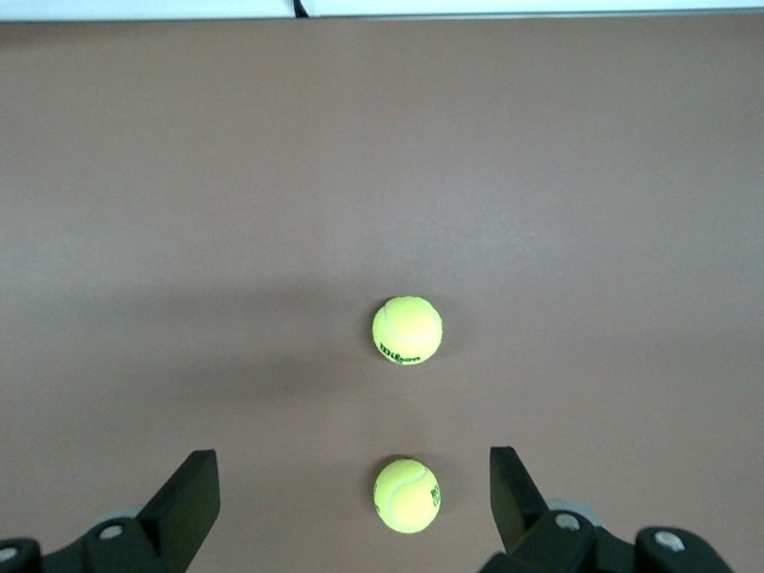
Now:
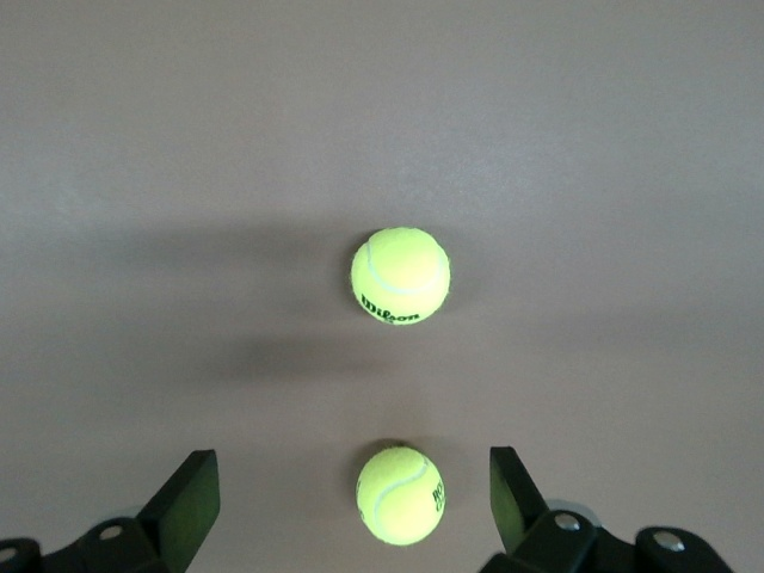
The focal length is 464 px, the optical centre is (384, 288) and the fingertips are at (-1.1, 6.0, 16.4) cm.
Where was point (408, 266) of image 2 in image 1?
[413, 323]
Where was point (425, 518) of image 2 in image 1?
[425, 511]
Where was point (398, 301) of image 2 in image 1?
[405, 347]
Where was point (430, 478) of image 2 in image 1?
[428, 480]
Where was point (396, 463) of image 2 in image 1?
[404, 469]
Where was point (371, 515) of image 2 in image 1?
[385, 508]
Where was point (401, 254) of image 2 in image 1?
[408, 315]
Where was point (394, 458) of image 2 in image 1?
[402, 466]
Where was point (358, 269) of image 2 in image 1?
[378, 324]
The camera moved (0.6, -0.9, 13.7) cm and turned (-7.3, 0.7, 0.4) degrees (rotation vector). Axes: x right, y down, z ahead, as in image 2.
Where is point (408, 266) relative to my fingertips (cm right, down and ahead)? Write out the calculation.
In image 1: (413, 323)
Lens distortion: small
With the camera's turn undone = (413, 323) rotated by (7.3, -0.7, -0.4) degrees = (407, 264)
Parallax in y = 264 - 266 = -2 px, too small to triangulate
Depth ~ 29.8 cm
Right of the camera = (x - centre x) * depth / focal length = (408 - 384) * 29.8 / 464 = 1.5 cm
Down from the camera = (y - centre y) * depth / focal length = (266 - 288) * 29.8 / 464 = -1.4 cm
From the fingertips = (right, down, depth) - fingertips = (1.5, -1.4, 29.8) - (-1.1, 6.0, 16.4) = (2.6, -7.4, 13.4) cm
Between the fingers? no
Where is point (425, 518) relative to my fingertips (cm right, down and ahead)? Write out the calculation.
In image 1: (425, 511)
Lens distortion: small
With the camera's turn undone = (425, 511) rotated by (7.3, -0.7, -0.4) degrees = (419, 442)
Parallax in y = 442 - 518 = -76 px
Pixels from centre = 442 - 288 = 154 px
Depth = (focal length * move down - pixels from centre * move ahead) / parallax = (464 * (-0.9) - 154 * 13.7) / (-76) = (-417.6 - 2109.8) / (-76) = -2527.4 / (-76) = 33.3 cm
Right of the camera ~ 3.0 cm
Down from the camera ~ 16.7 cm
From the fingertips = (right, down, depth) - fingertips = (3.0, 16.7, 33.3) - (-1.1, 6.0, 16.4) = (4.1, 10.7, 16.9) cm
Between the fingers? no
